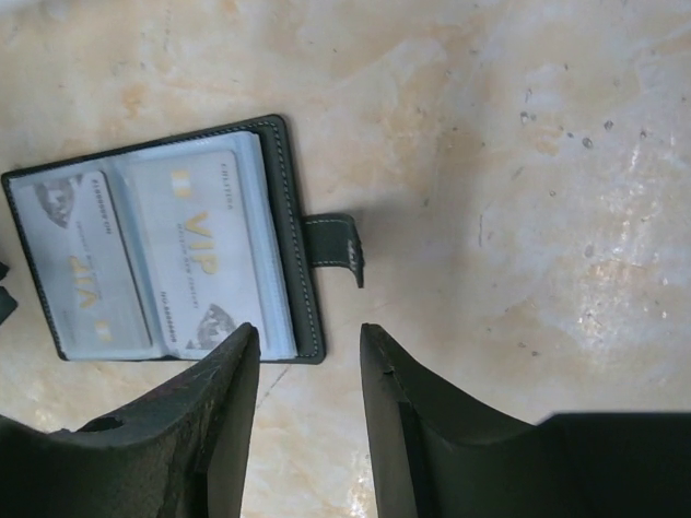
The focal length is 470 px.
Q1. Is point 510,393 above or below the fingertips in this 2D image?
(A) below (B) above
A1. (A) below

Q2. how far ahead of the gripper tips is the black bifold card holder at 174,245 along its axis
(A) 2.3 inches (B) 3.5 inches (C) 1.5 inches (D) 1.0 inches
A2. (A) 2.3 inches

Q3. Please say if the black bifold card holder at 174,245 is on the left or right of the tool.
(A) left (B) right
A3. (A) left

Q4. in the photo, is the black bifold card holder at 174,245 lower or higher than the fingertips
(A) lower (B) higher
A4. (B) higher

